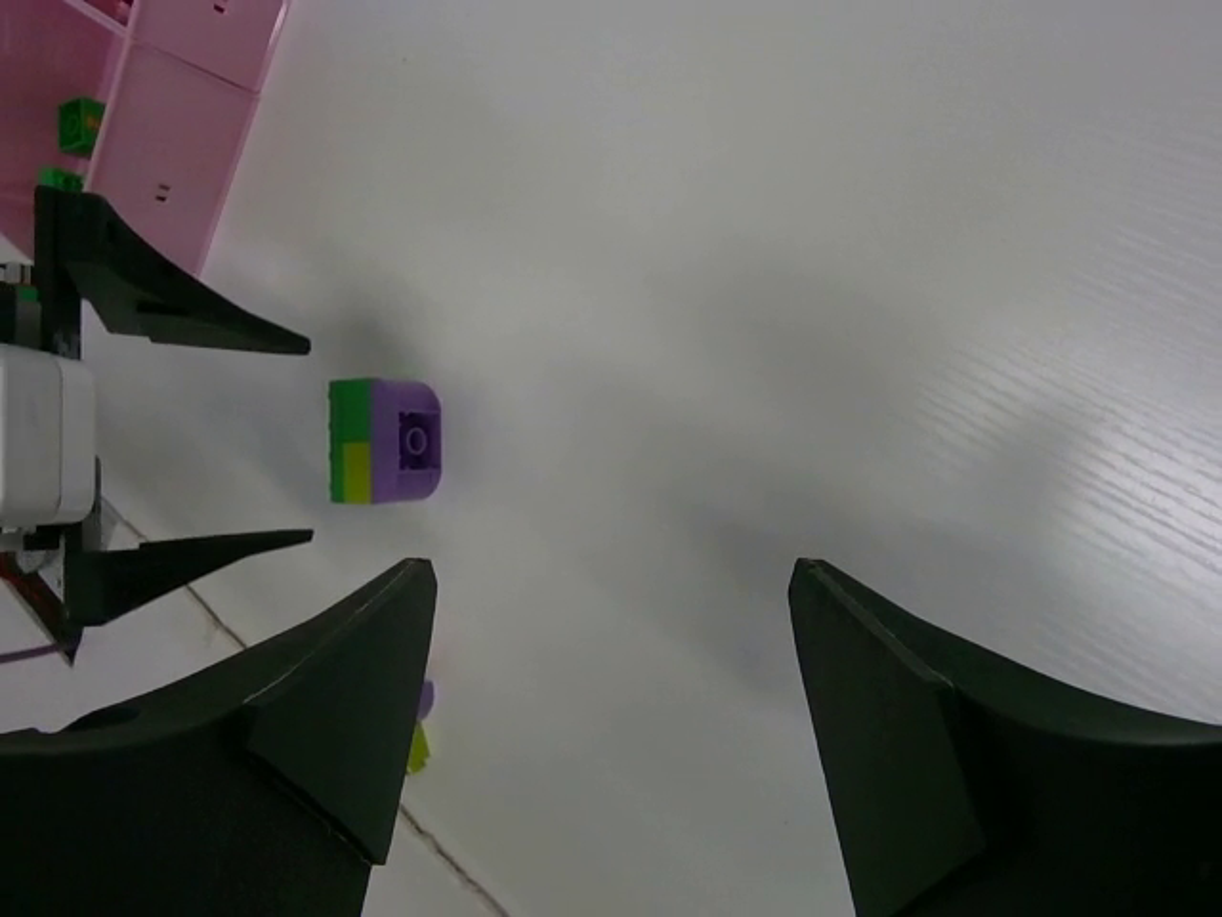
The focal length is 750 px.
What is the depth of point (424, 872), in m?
0.40
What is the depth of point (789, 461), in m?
0.30
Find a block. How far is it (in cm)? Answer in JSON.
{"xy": [83, 113], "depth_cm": 49.3}
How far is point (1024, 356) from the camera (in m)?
0.26
